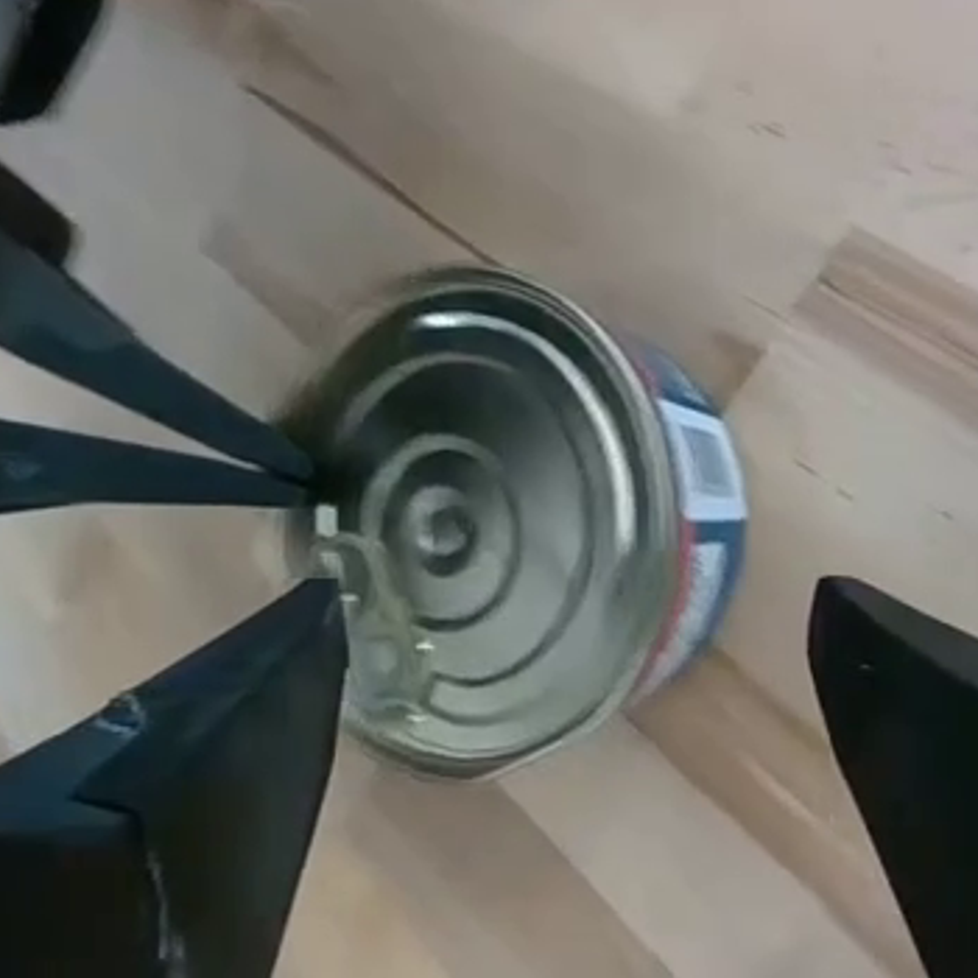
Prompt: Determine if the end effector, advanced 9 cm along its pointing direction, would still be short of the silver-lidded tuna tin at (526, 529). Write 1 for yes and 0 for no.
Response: 0

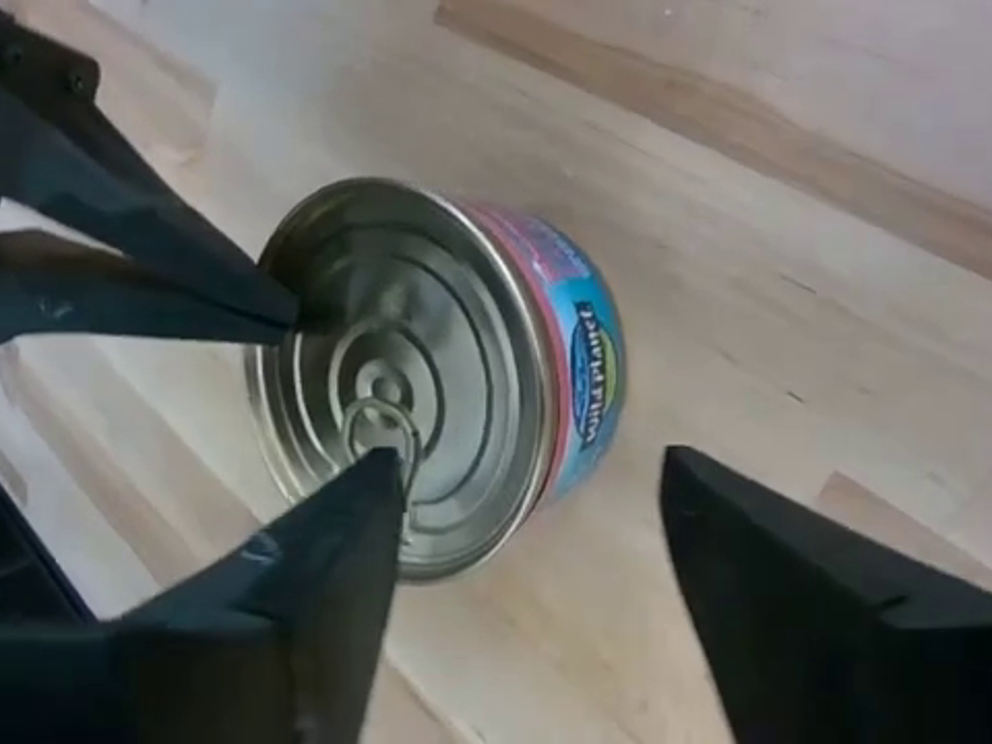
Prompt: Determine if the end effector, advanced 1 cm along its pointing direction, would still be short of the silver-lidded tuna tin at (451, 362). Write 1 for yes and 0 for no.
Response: 1

